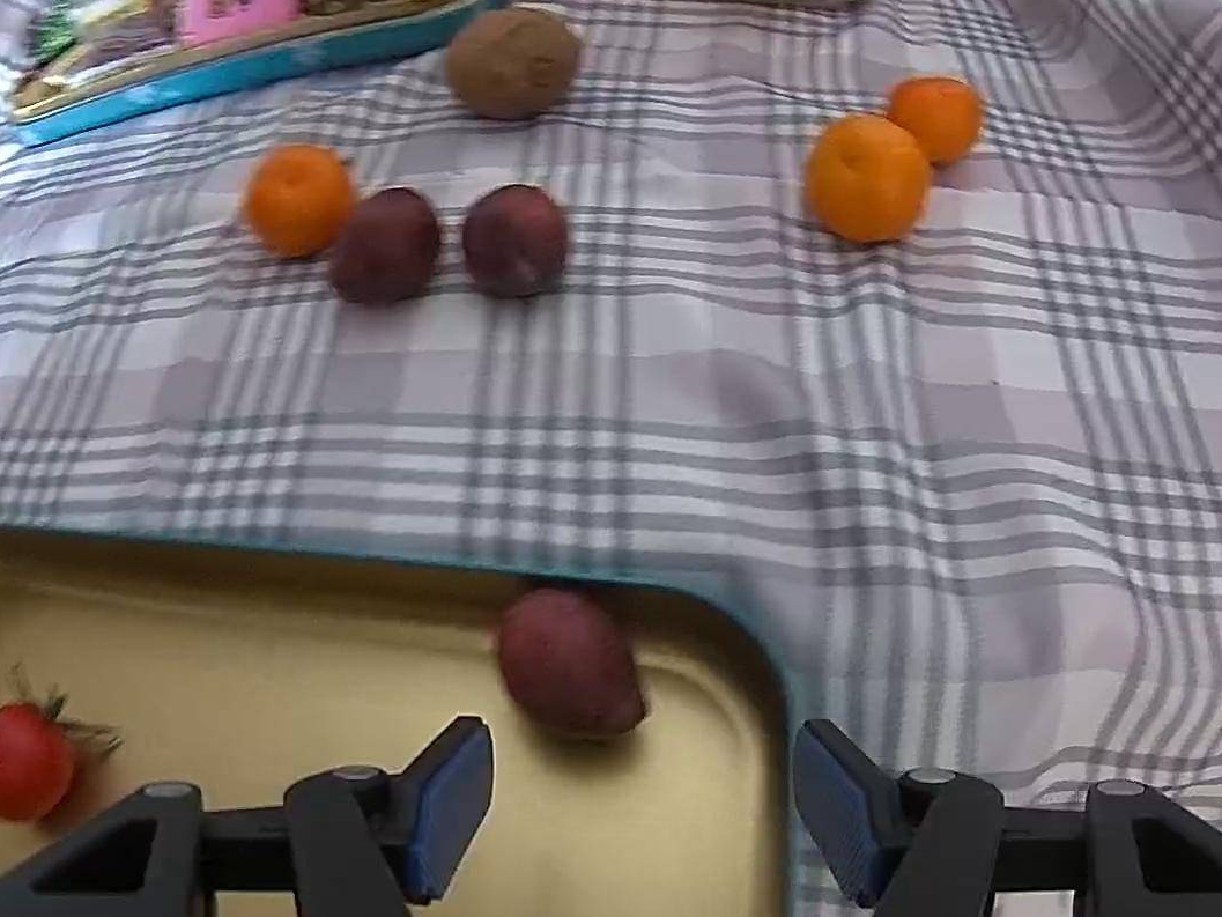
Counting sideways only, which of the red tomato seen at (22, 776) or the dark plum sits farther from the right side of the frame?
A: the dark plum B: the red tomato
Answer: B
Tap the dark plum on its right side, camera view. Does the dark plum end up farther or closer, relative to the red tomato seen at (22, 776)?
A: closer B: farther
Answer: A
Would the kiwi need a longer hook than the red tomato seen at (22, 776) to pull it in to the camera?
A: yes B: no
Answer: A
Which way would a fan aimed from the mandarin seen at (297, 198) at the kiwi push the air, left or right as seen by the camera?
A: right B: left
Answer: A
Suppose a haze effect is added that grows stronger toward the bottom of the picture; which of the mandarin seen at (297, 198) or the dark plum looks hazier?
A: the dark plum B: the mandarin
Answer: A
In standard image coordinates, is the x value of the gold tray seen at (280, 577) greater than half the image width?
A: no B: yes
Answer: A
